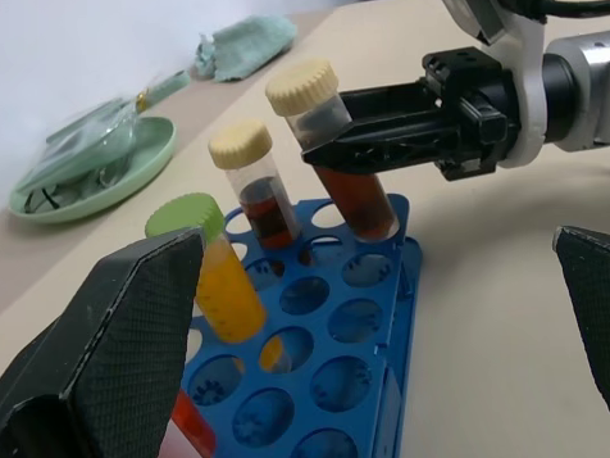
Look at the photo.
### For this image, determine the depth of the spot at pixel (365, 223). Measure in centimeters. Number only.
28

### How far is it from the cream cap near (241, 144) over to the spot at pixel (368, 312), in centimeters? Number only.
11

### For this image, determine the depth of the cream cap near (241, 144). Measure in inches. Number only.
10

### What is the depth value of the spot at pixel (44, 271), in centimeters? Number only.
48

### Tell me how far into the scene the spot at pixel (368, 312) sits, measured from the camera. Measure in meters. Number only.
0.25

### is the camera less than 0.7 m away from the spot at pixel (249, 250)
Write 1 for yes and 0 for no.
1

